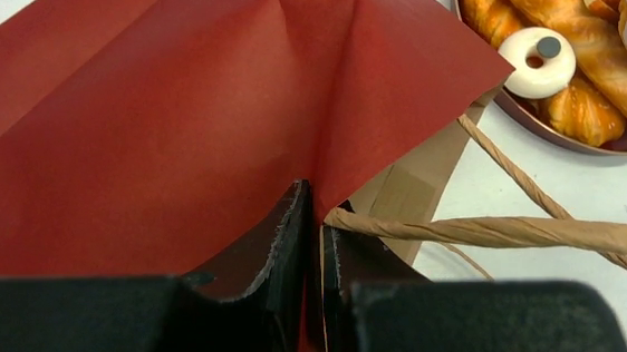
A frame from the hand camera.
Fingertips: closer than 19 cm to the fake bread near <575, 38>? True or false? false
